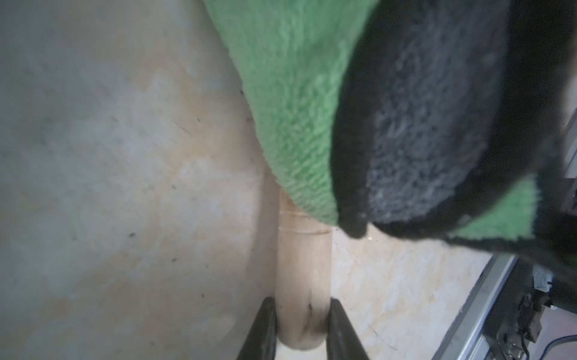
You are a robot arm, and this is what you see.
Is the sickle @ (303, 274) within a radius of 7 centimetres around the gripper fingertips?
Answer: Yes
